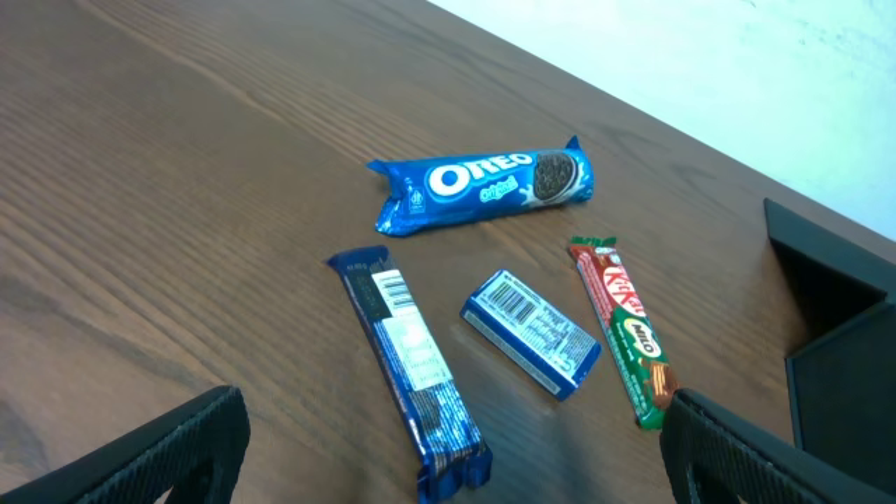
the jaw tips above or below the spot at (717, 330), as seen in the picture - below
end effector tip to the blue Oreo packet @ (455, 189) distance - 216mm
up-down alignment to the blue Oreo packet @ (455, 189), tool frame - 22mm down
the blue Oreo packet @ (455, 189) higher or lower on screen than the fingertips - higher
